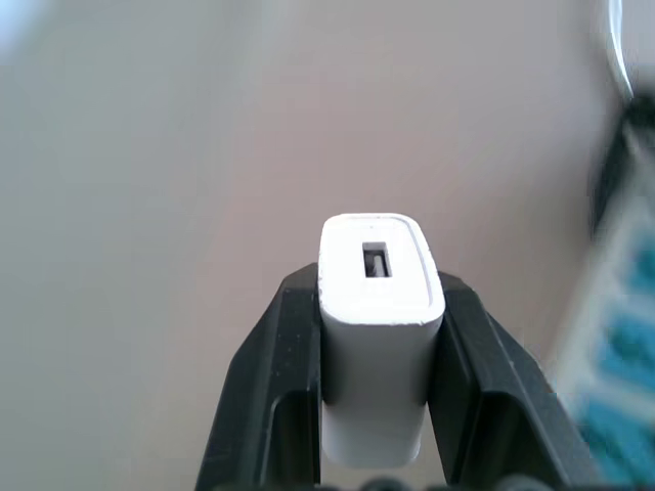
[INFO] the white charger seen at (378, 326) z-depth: 68 mm
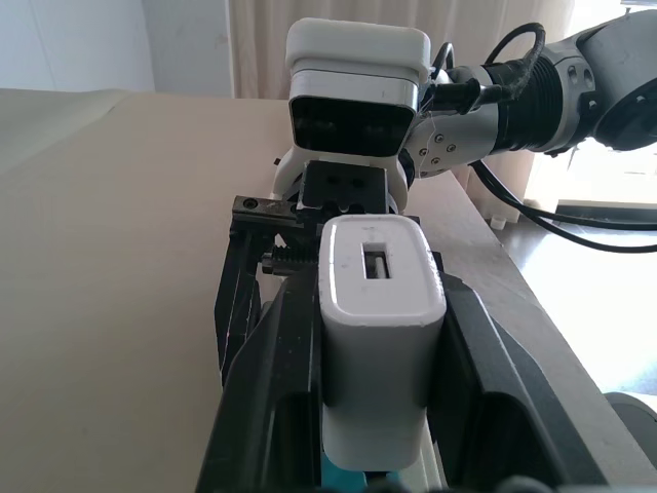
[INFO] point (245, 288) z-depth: 162 mm
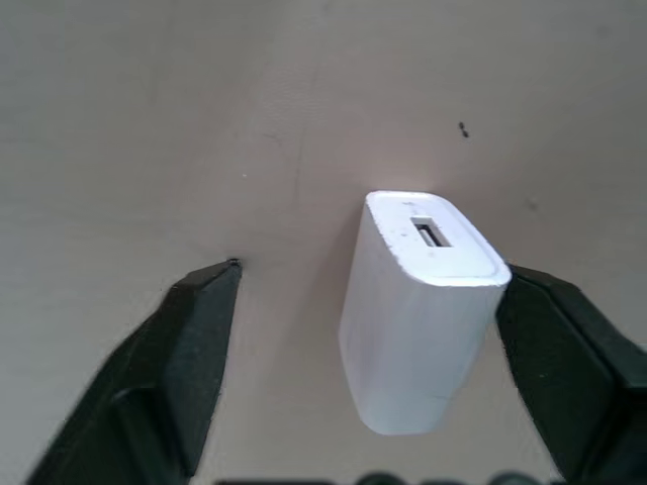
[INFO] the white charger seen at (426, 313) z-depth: 79 mm
